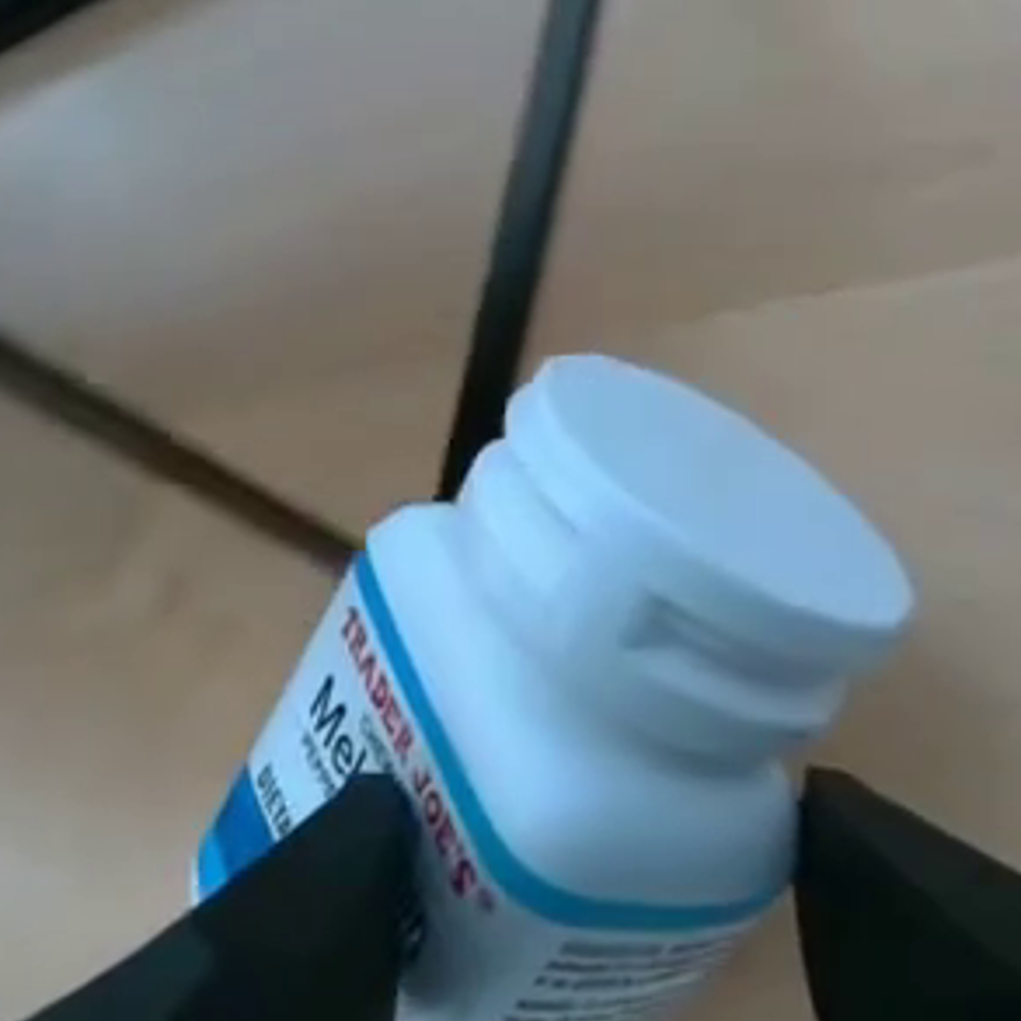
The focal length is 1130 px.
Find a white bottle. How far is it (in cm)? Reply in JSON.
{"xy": [611, 622], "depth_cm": 9.3}
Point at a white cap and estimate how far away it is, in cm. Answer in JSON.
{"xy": [681, 569], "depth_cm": 9.1}
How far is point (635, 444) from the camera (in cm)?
10.4
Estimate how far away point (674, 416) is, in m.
0.114
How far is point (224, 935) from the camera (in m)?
0.072
